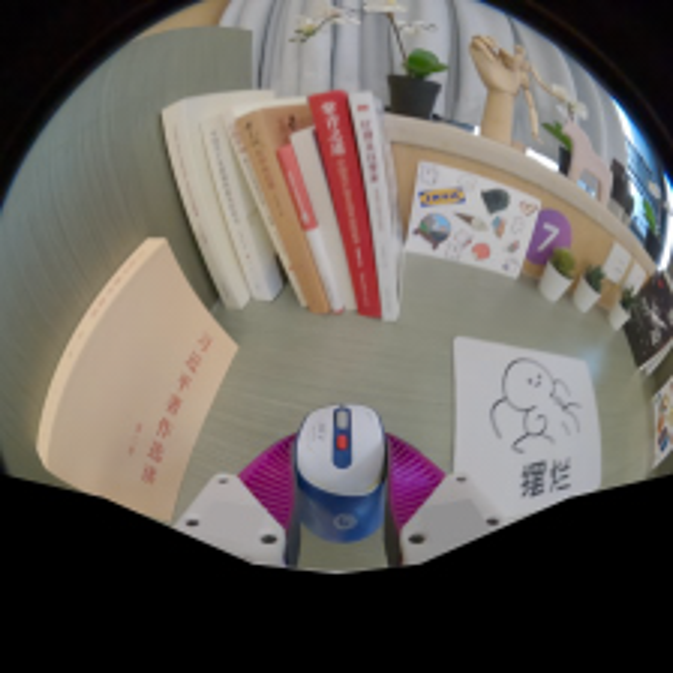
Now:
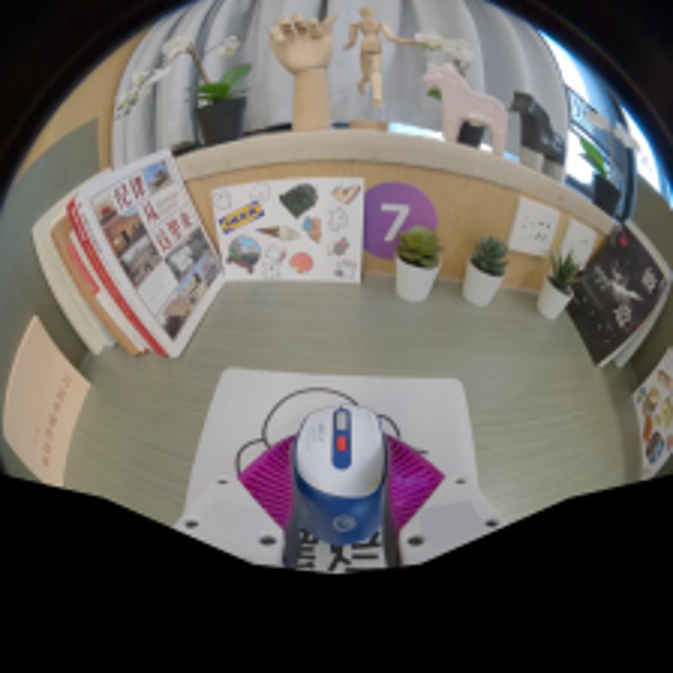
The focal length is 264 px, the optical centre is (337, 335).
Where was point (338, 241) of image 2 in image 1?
[512, 242]
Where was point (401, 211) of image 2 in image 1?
[553, 232]
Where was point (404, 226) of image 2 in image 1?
[552, 243]
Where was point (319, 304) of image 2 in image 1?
[499, 291]
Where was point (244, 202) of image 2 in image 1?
[450, 185]
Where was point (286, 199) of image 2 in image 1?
[486, 196]
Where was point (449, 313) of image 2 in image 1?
[571, 314]
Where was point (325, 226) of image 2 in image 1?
[508, 228]
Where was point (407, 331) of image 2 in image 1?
[555, 323]
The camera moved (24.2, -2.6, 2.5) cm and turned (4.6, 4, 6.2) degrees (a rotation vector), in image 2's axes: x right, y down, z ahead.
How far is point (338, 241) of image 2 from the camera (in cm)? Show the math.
Same point in image 1: (512, 242)
Lens distortion: too large to triangulate
Estimated depth: about 33.9 cm
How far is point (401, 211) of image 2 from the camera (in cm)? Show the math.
Same point in image 1: (553, 232)
Lens distortion: too large to triangulate
Estimated depth: about 31.1 cm
